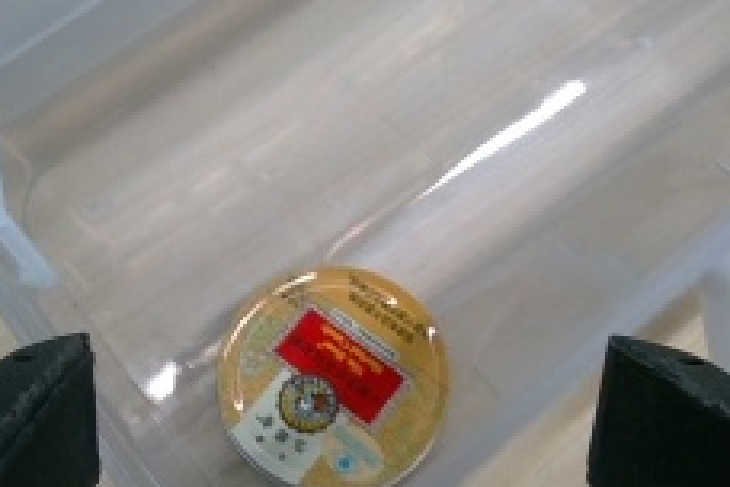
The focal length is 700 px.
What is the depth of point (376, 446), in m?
0.204
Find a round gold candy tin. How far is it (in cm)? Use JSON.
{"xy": [334, 366], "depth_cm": 21.1}
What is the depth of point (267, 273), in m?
0.247
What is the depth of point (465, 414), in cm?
22.8
